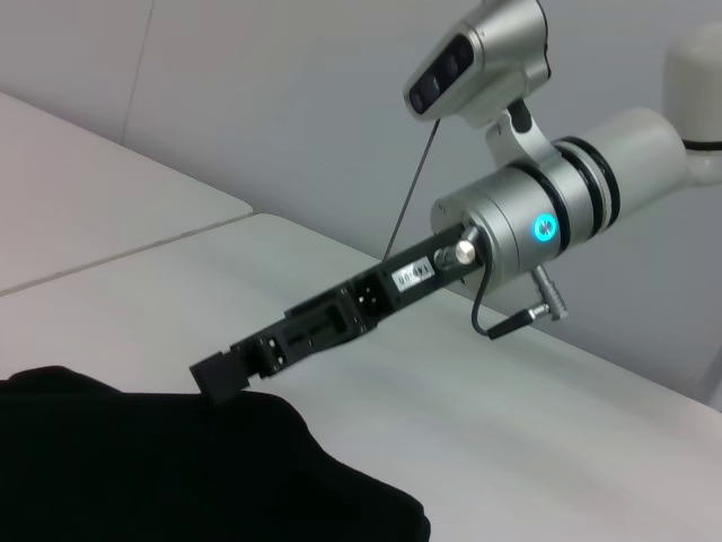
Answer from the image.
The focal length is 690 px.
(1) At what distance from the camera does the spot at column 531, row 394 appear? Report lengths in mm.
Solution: Roughly 616 millimeters.
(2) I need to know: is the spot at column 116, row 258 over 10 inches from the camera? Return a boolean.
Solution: true
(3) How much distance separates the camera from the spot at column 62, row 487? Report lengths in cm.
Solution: Approximately 31.6 centimeters.
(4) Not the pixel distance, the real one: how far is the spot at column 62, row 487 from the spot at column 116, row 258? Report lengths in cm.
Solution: roughly 30.0 centimeters
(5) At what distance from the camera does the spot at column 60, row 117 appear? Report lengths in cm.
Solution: Approximately 91.5 centimeters.
